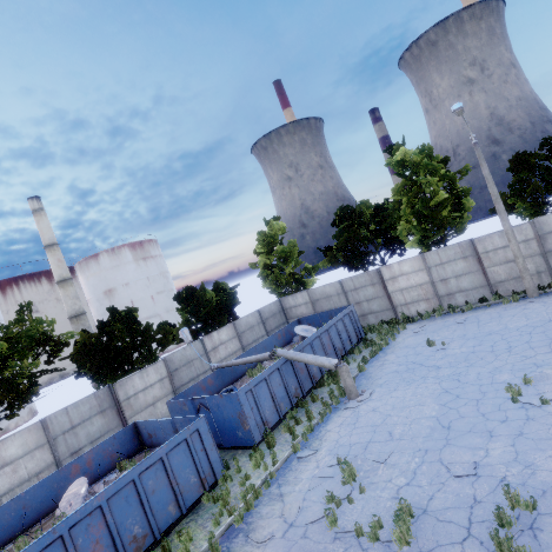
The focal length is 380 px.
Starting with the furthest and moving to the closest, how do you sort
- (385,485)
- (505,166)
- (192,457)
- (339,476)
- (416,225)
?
(505,166)
(416,225)
(192,457)
(339,476)
(385,485)

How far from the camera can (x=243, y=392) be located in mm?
14419

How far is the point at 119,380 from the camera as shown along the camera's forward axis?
17951 mm

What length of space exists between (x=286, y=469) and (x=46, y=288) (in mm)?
83012

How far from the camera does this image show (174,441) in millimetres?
11776

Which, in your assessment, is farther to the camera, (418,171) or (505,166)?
(505,166)

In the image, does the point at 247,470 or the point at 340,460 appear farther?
the point at 247,470

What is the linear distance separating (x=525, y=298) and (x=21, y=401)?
25.7 m

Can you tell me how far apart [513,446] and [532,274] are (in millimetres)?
14303

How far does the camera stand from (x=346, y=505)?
30.8 feet

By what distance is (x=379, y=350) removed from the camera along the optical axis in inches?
799

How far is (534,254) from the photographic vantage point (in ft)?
66.1

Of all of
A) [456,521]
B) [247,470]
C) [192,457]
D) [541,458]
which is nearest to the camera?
[456,521]

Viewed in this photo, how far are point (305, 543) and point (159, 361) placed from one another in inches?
515

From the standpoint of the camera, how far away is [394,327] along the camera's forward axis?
22.6 metres

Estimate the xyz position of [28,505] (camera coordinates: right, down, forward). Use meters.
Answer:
(-7.84, 7.26, 12.01)

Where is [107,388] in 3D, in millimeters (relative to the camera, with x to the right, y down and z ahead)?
(-7882, 5271, 17625)

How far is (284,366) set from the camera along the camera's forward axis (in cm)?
1681

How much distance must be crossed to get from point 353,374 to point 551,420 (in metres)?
9.15

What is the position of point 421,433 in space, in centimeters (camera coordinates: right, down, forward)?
(432, 467, 1137)

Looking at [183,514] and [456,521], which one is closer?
[456,521]

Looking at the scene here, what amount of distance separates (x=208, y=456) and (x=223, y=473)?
2.82 ft

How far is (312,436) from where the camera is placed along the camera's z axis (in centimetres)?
1374
